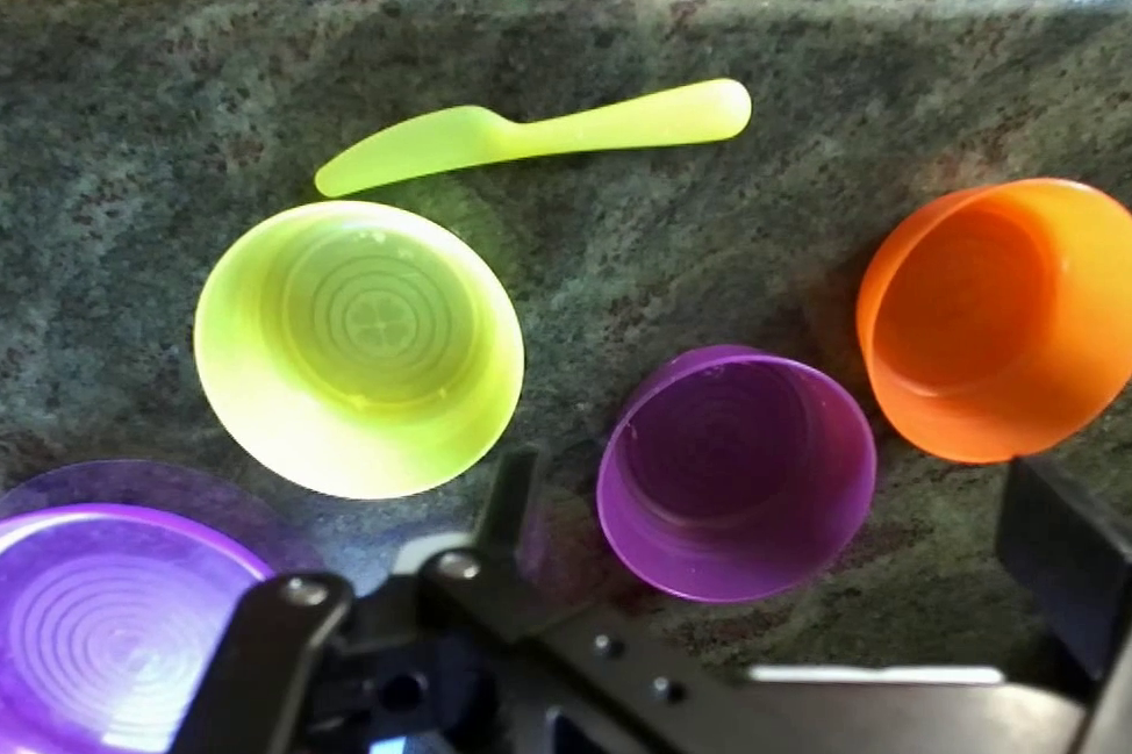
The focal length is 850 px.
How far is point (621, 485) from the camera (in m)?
0.398
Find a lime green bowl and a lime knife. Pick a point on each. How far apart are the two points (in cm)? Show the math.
Lime green bowl: pixel (356, 324), depth ≈ 36.0 cm
Lime knife: pixel (455, 138), depth ≈ 32.8 cm
Gap across the image ≈ 8.4 cm
Depth gap = 36.0 - 32.8 = 3.2 cm
Distance = sqrt(gap across the image^2 + depth gap^2) = sqrt(8.4^2 + 3.2^2) = 9.0 cm
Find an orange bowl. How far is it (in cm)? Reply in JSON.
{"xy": [1007, 307], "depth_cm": 38.4}
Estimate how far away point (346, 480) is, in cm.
34.6
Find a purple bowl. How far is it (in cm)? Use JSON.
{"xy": [67, 609], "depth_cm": 40.6}
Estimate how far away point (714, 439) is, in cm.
39.8
